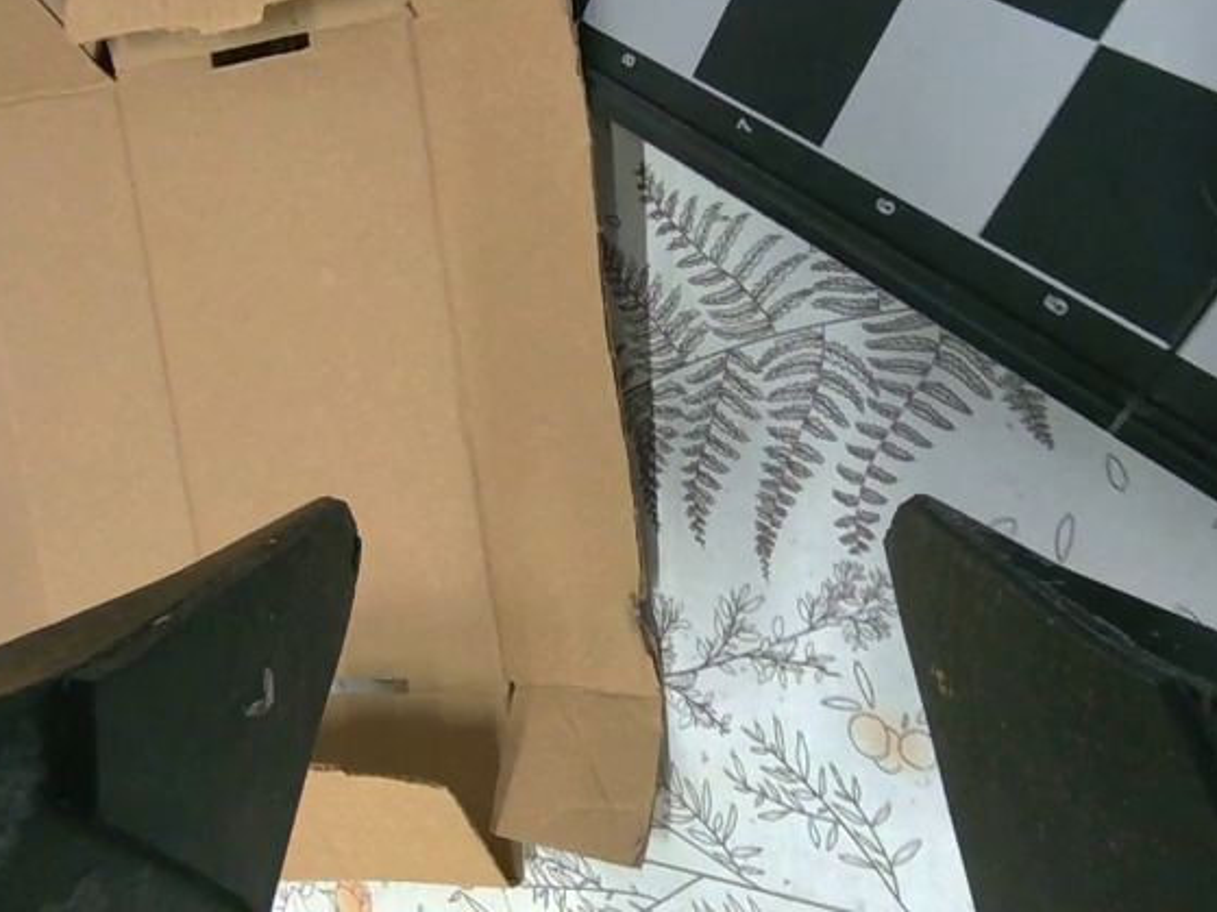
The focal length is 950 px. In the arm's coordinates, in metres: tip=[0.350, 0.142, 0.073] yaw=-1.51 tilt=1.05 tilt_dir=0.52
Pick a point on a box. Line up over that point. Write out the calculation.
Box: pixel (192, 257)
Where the gripper would land: (819, 487)
Gap right in the picture: about -0.161 m
Gap up in the picture: about 0.060 m
Picture right, in the arm's axes = (cos(yaw), sin(yaw)) = (cos(-1.51), sin(-1.51)) = (0.061, -0.998)
Picture up, in the arm's axes = (-sin(yaw), cos(yaw)) = (0.998, 0.061)
Move = gap right * picture right + gap up * picture up = -0.161 * (0.061, -0.998) + 0.060 * (0.998, 0.061) = (0.050, 0.164) m
New position = tip + move = (0.350, 0.142) + (0.050, 0.164) = (0.400, 0.306) m
Distance to move = sqrt(0.050^2 + 0.164^2) = 0.171 m
Lined up to begin with (within 0.02 m)? 0.171 >= 0.02, so no
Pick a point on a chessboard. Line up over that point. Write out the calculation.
Chessboard: pixel (1128, 101)
Where the gripper would land: (819, 487)
Gap right in the picture: about 0.065 m
Gap up in the picture: about 0.065 m
Picture right, in the arm's axes = (cos(yaw), sin(yaw)) = (cos(-1.51), sin(-1.51)) = (0.061, -0.998)
Picture up, in the arm's axes = (-sin(yaw), cos(yaw)) = (0.998, 0.061)
Move = gap right * picture right + gap up * picture up = 0.065 * (0.061, -0.998) + 0.065 * (0.998, 0.061) = (0.069, -0.061) m
New position = tip + move = (0.350, 0.142) + (0.069, -0.061) = (0.419, 0.081) m
Distance to move = sqrt(0.069^2 + (-0.061)^2) = 0.092 m
Lined up to begin with (within 0.02 m)? 0.092 >= 0.02, so no
